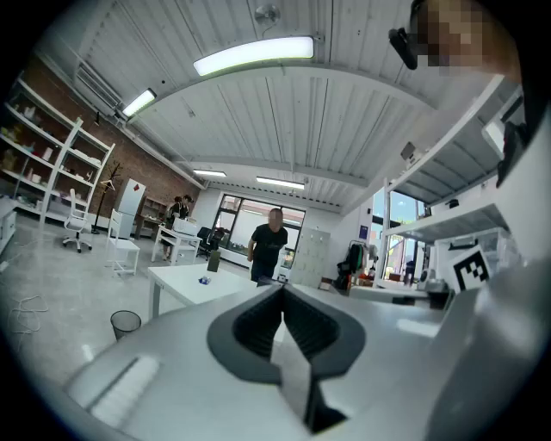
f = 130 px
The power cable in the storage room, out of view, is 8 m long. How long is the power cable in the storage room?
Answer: The power cable in the storage room is 8 m long.
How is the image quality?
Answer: Slightly soft, with fisheye distortion and dark corners.
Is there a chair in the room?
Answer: Yes, there are white chairs on the left side of the room.
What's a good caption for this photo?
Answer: A wide fisheye view from a gripper shows a bright workshop with white furniture and a few people.
Could you estimate how far the table at (184, 285) is from the camera? Round it. Don't use digits.
Answer: Fifty-six centimetres.
Along the optical axis, what's the offset from point (348, 201) to point (289, 223)? Round it. Don't use digits.
Answer: Ninety-five centimetres.
